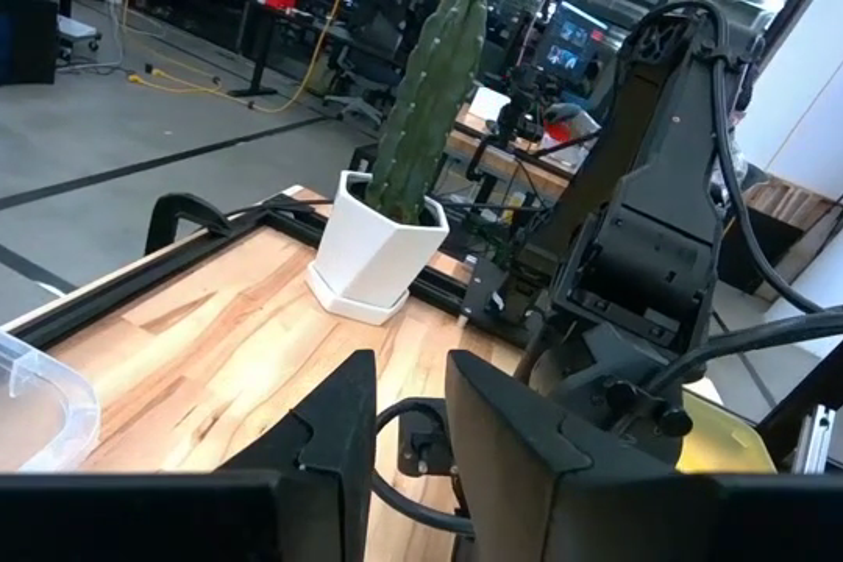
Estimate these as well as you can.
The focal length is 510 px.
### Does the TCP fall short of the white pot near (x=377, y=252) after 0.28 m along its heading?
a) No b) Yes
b

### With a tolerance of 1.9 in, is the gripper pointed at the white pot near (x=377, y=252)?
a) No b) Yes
a

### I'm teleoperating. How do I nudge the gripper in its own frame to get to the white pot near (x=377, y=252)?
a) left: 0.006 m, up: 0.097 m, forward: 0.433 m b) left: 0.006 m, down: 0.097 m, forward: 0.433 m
b

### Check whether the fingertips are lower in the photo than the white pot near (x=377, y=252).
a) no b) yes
b

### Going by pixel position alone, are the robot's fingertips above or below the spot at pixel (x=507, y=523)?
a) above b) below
a

